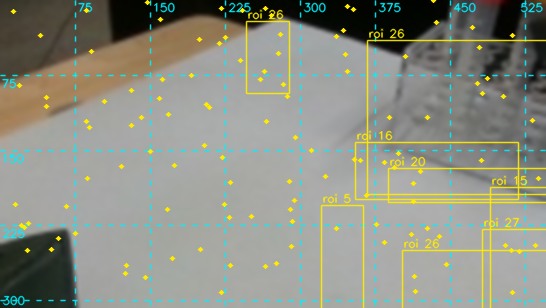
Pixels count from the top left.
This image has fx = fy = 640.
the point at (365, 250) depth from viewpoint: 35.0 cm
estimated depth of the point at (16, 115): 49.0 cm
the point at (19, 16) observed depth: 231.3 cm
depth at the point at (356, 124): 48.0 cm
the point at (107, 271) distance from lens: 32.1 cm
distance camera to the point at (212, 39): 65.2 cm
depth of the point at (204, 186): 39.2 cm
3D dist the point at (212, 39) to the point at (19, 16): 187.3 cm
